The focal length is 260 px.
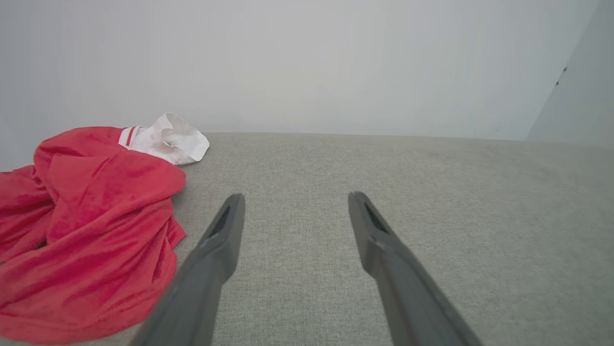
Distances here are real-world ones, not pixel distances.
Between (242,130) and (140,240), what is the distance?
48.3 cm

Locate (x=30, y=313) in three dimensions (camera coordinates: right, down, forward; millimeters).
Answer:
(-194, 100, 173)

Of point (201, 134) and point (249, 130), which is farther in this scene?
point (249, 130)

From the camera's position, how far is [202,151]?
1.246ft

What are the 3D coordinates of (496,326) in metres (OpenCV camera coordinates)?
(0.142, 0.116, 0.203)

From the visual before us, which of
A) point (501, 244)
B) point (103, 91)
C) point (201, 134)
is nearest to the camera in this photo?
point (501, 244)

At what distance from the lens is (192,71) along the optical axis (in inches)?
22.51

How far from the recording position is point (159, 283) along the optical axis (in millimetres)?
200

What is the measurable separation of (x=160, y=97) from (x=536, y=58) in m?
0.90

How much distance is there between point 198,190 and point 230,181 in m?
0.04

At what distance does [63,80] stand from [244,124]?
16.34 inches

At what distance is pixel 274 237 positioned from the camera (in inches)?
10.06

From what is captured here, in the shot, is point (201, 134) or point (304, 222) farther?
point (201, 134)

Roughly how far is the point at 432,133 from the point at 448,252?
0.54 meters

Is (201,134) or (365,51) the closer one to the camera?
(201,134)

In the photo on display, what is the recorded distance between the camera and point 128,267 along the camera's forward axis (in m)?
0.20

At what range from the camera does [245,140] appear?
17.04 inches

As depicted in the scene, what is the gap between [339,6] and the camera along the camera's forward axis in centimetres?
51.3

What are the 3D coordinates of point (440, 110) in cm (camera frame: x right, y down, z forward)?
(34.1, -16.1, 68.1)

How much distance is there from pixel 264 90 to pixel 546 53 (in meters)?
0.68

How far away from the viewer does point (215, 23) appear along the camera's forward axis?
51.7 centimetres

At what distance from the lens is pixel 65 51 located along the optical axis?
51.9 cm

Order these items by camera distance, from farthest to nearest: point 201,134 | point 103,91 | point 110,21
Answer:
1. point 103,91
2. point 110,21
3. point 201,134
